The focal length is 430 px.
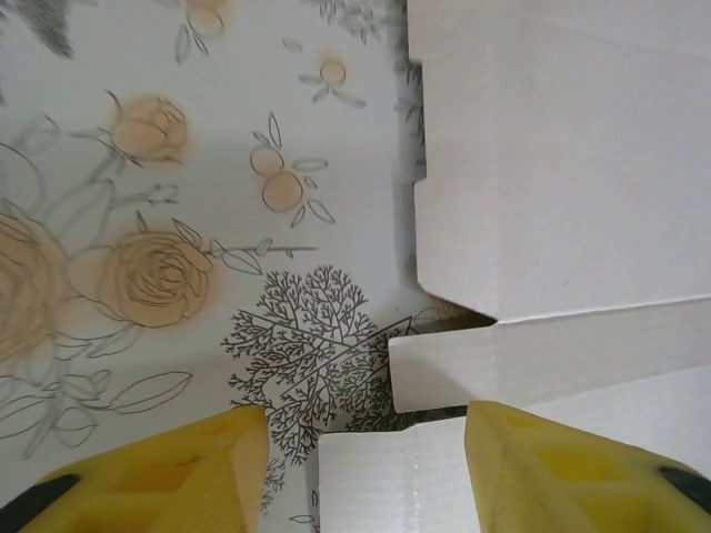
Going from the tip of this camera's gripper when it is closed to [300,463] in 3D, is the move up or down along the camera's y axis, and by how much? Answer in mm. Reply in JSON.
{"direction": "down", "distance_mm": 26}

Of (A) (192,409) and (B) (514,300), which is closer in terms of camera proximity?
(A) (192,409)

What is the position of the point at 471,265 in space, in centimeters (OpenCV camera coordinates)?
(3.8, 0.0, 14.5)

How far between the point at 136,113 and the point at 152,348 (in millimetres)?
63

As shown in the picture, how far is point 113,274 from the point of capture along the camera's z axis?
0.369 ft

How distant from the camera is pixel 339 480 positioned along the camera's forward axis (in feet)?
0.442

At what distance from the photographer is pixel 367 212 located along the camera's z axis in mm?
142

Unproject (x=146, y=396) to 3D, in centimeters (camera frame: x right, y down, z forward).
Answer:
(-5.7, 3.5, 11.5)

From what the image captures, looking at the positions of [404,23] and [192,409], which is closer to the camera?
[192,409]

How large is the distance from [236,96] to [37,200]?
0.058m

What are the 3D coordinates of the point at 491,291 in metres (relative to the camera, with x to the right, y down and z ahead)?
(0.044, 0.008, 0.145)

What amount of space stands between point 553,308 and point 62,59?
166mm

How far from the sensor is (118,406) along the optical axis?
113 mm

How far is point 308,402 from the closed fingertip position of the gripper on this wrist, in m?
0.044

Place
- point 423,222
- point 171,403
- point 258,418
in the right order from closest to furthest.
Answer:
point 258,418 < point 171,403 < point 423,222

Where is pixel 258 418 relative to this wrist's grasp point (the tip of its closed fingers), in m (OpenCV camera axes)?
(-0.022, -0.003, -0.005)

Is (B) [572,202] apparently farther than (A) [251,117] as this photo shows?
Yes

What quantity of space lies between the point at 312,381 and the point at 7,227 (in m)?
0.089

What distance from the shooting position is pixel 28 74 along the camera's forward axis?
4.15 inches

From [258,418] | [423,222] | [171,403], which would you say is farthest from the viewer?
[423,222]

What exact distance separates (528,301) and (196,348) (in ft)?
0.357

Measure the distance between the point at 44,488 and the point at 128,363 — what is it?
0.054 meters

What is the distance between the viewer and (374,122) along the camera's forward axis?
144 millimetres

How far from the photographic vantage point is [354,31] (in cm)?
14.1

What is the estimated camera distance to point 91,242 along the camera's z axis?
0.110 m

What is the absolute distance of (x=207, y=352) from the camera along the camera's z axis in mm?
122

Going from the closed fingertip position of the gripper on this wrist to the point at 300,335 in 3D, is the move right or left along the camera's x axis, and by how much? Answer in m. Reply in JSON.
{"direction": "left", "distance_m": 0.020}
